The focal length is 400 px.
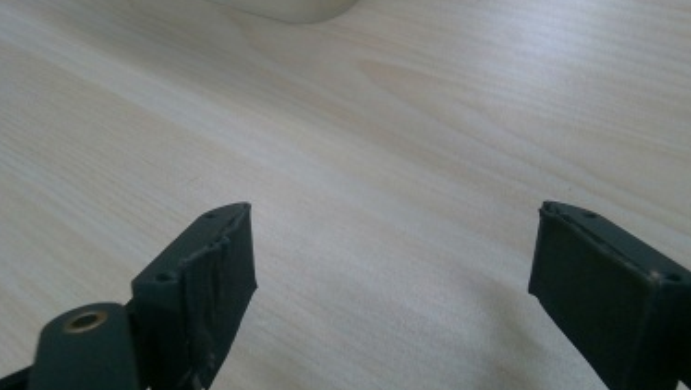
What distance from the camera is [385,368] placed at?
0.112 m

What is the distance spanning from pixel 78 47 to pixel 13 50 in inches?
1.38

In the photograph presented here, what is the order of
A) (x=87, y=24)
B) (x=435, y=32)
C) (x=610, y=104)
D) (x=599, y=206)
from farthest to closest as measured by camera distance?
1. (x=87, y=24)
2. (x=435, y=32)
3. (x=610, y=104)
4. (x=599, y=206)

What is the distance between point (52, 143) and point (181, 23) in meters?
0.084

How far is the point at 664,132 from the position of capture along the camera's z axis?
0.143m

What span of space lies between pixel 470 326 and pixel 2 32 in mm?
271

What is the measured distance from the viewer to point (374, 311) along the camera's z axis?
0.396ft

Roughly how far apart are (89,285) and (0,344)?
29 millimetres

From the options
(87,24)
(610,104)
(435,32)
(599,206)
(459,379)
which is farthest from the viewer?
(87,24)

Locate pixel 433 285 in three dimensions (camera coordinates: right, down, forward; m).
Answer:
(0.027, 0.028, 0.123)

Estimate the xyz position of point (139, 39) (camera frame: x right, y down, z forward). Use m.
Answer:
(-0.102, -0.077, 0.202)

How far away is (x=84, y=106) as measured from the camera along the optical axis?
181 millimetres

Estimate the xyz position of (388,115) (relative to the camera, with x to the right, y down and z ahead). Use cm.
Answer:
(1.7, -3.2, 16.0)

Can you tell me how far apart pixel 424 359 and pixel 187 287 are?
0.243ft

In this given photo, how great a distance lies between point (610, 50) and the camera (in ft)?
0.547

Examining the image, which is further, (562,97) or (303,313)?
(562,97)

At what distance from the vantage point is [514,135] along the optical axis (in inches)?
5.86

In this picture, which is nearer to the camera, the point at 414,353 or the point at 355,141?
the point at 414,353

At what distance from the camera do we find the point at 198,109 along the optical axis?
0.172 metres

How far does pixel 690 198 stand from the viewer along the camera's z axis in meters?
0.129

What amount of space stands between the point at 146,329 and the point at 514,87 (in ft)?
0.503

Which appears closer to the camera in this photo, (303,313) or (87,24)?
(303,313)

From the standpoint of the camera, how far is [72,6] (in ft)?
0.735
